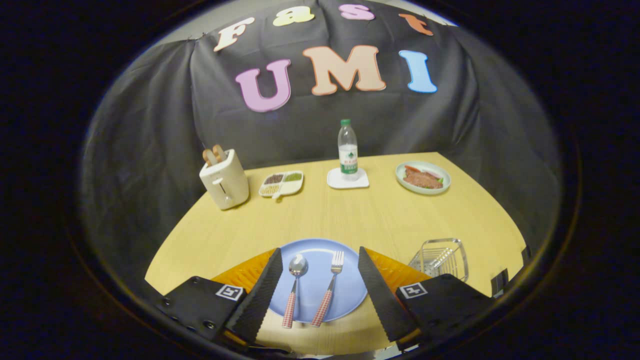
Question: Depth to pixel (266, 98), please. Measure in centimeters.
Answer: 63.3cm

Question: Depth to pixel (382, 267), please. Measure in centimeters.
Answer: 10.3cm

Question: Depth to pixel (326, 100), please. Measure in centimeters.
Answer: 63.5cm

Question: Depth to pixel (383, 132), please. Measure in centimeters.
Answer: 70.1cm

Question: Depth to pixel (334, 244), please. Measure in centimeters.
Answer: 31.1cm

Question: Depth to pixel (315, 180), please. Measure in centimeters.
Answer: 58.0cm

Question: Pixel (421, 200) — depth in centimeters?
Answer: 40.4cm

Question: What is the distance between pixel (382, 267) and pixel (266, 98), measured point to point in centimeters?
Answer: 82.3cm

